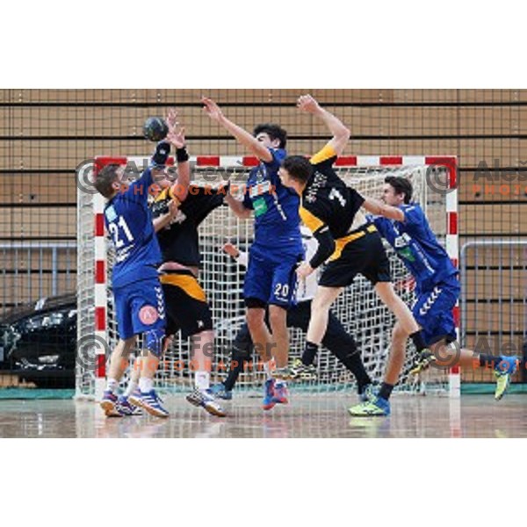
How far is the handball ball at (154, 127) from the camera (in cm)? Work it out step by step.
Edges: (155, 116), (155, 142)
Actual size: about 18.1 cm
Size in pixels = 142 - 116 = 26 px
Focal length: about 2360 px
Distance = focal length * actual size / size in pixels = 2360 * 18.1 / 26 = 1642.9 cm
